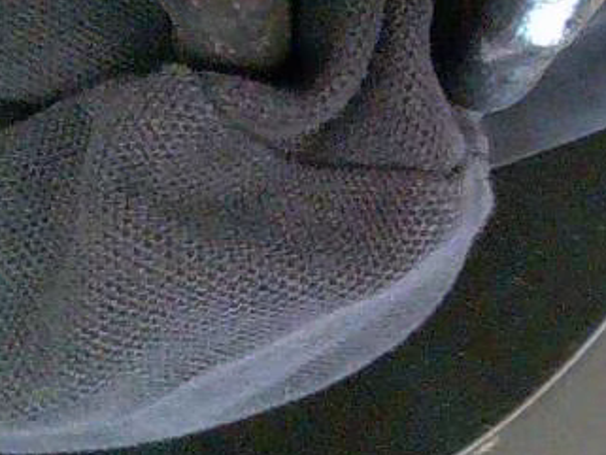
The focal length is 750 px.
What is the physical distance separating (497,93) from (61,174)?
48 millimetres

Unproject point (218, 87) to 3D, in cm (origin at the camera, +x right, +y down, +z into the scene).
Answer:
(-0.8, -1.3, 7.1)

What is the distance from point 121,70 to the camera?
7.9cm

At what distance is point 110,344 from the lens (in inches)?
2.94

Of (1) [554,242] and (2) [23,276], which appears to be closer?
(2) [23,276]

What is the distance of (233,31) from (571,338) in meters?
0.209

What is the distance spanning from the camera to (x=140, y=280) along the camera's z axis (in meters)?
0.073

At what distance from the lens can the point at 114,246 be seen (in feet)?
0.240

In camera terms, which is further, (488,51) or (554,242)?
(554,242)

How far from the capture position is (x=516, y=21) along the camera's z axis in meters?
0.072

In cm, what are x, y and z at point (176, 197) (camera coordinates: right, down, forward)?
(-1.2, -0.3, 7.2)

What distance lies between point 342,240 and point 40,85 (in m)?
0.036

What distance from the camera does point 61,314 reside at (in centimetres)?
7.5

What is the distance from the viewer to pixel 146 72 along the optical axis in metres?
0.079

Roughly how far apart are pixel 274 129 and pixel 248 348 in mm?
23

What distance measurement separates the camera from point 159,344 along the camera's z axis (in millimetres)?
76

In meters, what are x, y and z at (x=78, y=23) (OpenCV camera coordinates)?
(-0.023, -0.021, 0.077)

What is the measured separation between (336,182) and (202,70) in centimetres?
1.8

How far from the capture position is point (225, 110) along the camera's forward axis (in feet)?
0.233

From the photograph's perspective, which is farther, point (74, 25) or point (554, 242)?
point (554, 242)
